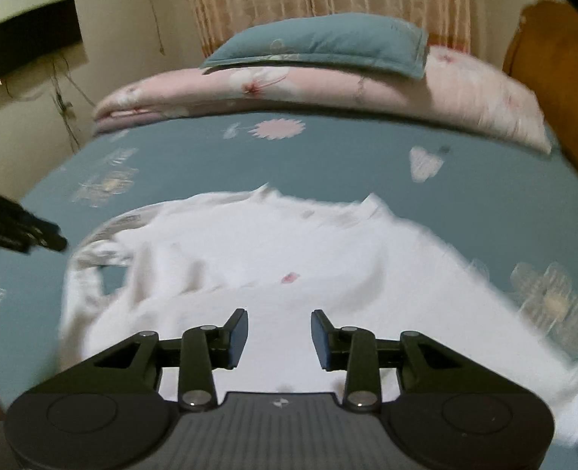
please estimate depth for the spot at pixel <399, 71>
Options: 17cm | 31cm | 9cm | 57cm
57cm
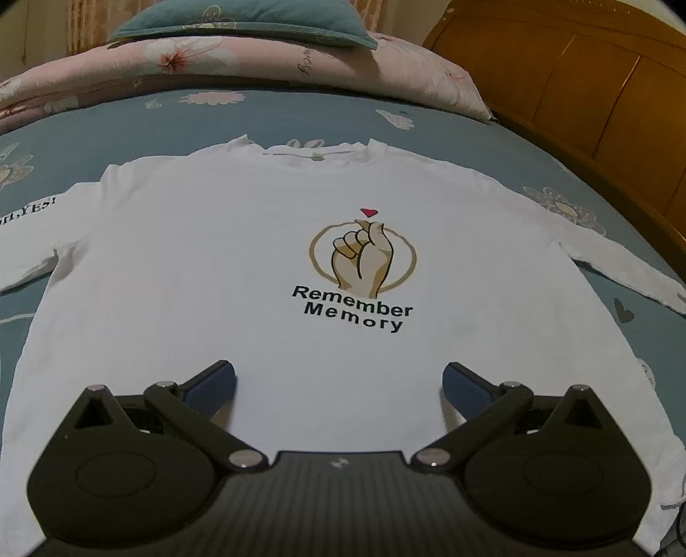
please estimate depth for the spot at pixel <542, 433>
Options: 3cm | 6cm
6cm
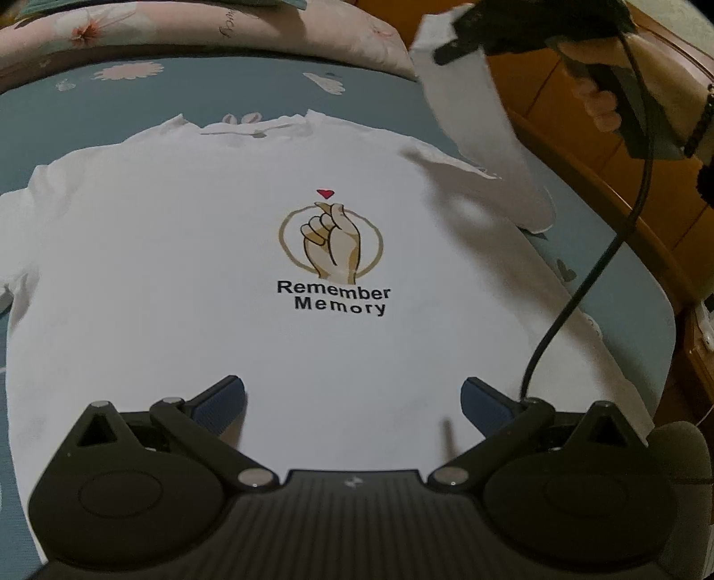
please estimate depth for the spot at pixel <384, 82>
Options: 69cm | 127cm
69cm
